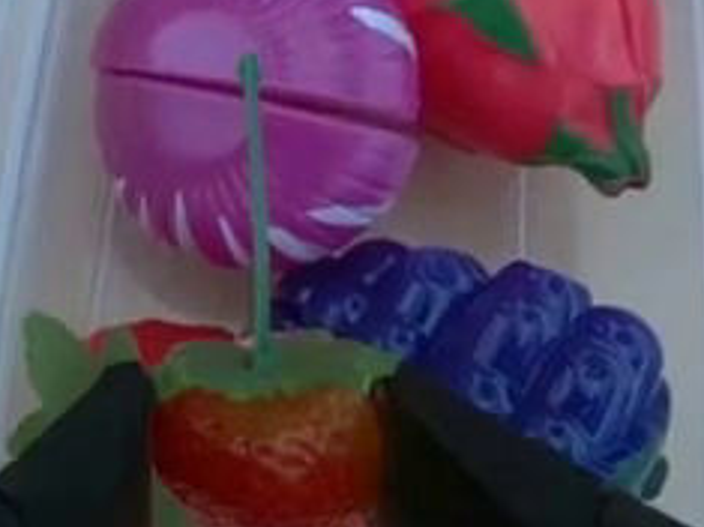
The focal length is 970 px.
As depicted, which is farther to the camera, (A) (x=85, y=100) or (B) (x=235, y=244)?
(A) (x=85, y=100)

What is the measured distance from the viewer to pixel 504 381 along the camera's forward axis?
14.6 centimetres

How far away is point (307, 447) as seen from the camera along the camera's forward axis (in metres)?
0.096

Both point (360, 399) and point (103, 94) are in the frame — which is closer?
point (360, 399)

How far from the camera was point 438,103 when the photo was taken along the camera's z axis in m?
0.167

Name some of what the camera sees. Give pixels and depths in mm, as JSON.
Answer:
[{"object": "strawberry", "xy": [265, 444], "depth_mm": 96}]

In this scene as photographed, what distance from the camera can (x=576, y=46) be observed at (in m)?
0.167

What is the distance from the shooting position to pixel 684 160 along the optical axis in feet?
0.710

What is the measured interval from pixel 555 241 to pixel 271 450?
4.68 inches

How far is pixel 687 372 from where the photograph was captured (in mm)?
204

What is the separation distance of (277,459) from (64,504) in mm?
30

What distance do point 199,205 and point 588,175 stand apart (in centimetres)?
7.1

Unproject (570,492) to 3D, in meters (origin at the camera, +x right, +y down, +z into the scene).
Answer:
(0.016, 0.017, 0.077)

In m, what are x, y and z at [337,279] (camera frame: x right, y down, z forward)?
(-0.003, 0.002, 0.151)

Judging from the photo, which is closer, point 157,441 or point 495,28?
point 157,441

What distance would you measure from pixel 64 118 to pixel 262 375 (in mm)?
98

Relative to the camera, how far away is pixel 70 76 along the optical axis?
180mm

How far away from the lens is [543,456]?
0.278 feet
